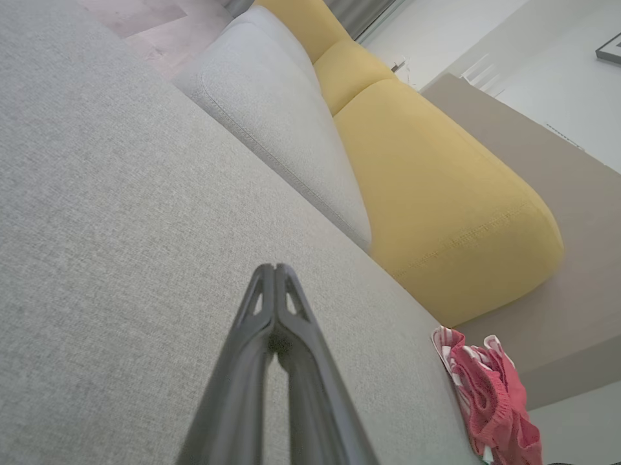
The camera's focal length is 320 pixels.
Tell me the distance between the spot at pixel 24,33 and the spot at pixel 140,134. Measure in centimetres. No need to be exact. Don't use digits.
eleven centimetres

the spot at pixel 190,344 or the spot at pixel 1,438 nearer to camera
the spot at pixel 1,438

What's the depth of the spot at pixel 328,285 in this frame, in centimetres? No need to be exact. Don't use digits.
thirty-three centimetres

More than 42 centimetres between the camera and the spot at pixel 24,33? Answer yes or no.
no

